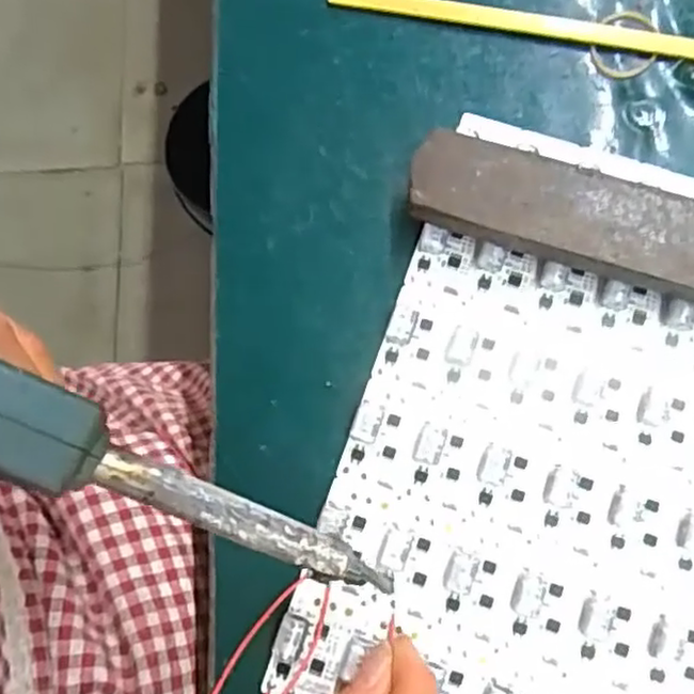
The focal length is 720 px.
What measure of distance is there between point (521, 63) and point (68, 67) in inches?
44.39

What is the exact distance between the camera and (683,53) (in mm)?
294

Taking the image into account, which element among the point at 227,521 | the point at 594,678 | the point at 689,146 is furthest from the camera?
the point at 689,146

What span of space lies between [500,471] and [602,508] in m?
0.042

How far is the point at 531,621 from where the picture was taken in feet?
0.840

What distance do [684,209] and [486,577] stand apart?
155 millimetres

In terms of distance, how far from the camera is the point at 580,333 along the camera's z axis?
0.277 meters

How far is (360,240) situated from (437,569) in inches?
5.27

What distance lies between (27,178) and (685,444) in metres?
1.142

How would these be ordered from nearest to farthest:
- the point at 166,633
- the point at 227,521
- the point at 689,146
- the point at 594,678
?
the point at 227,521, the point at 594,678, the point at 689,146, the point at 166,633

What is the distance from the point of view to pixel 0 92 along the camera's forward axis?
124.0cm

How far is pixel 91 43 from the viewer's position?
48.42 inches

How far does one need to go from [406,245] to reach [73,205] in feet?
3.225

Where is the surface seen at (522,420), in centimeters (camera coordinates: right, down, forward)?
(6.9, 2.8, 27.1)

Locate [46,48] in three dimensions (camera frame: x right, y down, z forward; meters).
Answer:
(-0.483, -0.490, 1.255)

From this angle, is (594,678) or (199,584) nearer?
(594,678)

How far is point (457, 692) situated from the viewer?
25.5 centimetres

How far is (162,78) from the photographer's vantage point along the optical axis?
117.4cm

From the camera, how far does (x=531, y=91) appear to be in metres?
0.304

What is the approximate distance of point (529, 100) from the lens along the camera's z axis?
0.303 metres

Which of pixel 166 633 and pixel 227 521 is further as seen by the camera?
pixel 166 633

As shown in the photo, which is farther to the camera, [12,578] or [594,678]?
[12,578]

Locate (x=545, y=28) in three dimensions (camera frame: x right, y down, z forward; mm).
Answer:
(88, -139, 307)
